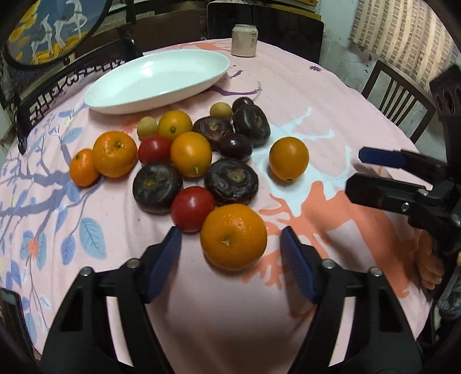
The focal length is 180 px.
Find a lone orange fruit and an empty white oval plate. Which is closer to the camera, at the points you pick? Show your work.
Lone orange fruit: at (288, 158), depth ~ 13.2 cm
Empty white oval plate: at (155, 80), depth ~ 26.2 cm
Comparison: 13.2 < 26.2
Answer: lone orange fruit
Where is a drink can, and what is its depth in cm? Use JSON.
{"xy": [244, 40], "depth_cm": 32.5}
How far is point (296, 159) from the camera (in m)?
0.133
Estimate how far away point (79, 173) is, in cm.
12.1
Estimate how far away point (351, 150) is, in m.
0.183
